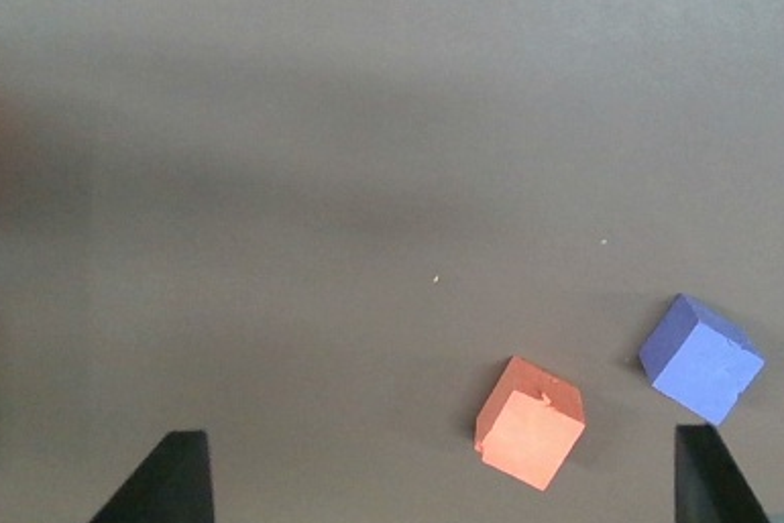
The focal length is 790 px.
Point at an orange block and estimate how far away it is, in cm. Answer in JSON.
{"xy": [530, 422], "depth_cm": 56.3}
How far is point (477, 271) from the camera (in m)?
0.60
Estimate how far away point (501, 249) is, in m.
0.60
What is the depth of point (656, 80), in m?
0.57
